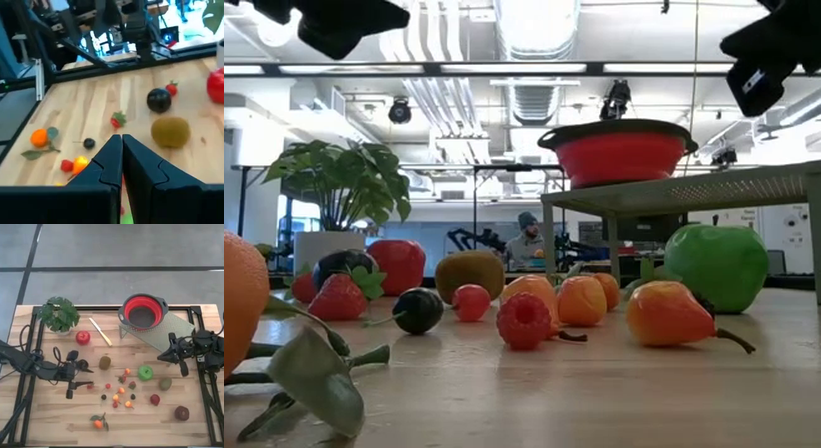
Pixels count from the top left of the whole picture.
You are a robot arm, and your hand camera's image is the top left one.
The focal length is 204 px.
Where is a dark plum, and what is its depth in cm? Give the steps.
Location: (158, 99)
Endpoints: (159, 88), (159, 113)
Size in pixels = 113 - 88 = 25 px
Actual size ~ 5.8 cm
Distance = focal length * actual size / size in pixels = 204 * 5.8 / 25 = 47.3 cm
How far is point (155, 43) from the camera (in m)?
0.699
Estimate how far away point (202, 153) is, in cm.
36.5
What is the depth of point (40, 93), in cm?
70.1
